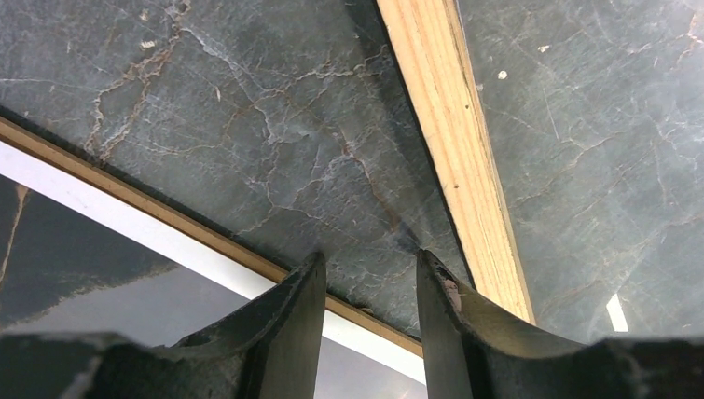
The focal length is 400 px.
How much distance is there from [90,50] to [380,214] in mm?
98

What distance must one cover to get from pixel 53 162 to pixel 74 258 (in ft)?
0.12

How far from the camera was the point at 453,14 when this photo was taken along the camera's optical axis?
112 mm

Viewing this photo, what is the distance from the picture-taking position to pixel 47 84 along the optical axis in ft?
0.39

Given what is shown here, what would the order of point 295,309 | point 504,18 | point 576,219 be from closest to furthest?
point 295,309 → point 504,18 → point 576,219

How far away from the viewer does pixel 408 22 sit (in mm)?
108

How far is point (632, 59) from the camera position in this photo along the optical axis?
118 millimetres

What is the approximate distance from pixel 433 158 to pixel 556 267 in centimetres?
7.5

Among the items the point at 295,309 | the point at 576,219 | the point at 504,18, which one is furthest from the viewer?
the point at 576,219

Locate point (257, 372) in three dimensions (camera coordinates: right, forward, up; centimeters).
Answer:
(-1.4, 6.1, -2.6)

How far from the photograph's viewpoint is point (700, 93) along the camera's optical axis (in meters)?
0.12

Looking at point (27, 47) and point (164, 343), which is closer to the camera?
point (27, 47)

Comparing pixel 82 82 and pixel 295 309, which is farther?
pixel 82 82

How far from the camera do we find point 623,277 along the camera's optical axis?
15.9cm

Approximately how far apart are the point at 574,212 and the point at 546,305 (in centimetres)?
4.6

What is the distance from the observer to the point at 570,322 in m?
0.17

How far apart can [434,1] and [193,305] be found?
13.3 cm

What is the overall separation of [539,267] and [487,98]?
2.91 inches

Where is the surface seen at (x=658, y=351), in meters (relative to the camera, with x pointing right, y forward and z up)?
(0.025, 0.031, -0.013)

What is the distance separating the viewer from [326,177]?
5.32 inches

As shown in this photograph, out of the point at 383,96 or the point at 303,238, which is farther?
the point at 303,238

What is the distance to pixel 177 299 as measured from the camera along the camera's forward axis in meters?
0.15

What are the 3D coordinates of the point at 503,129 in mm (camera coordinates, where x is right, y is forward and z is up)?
(49, 128, 23)
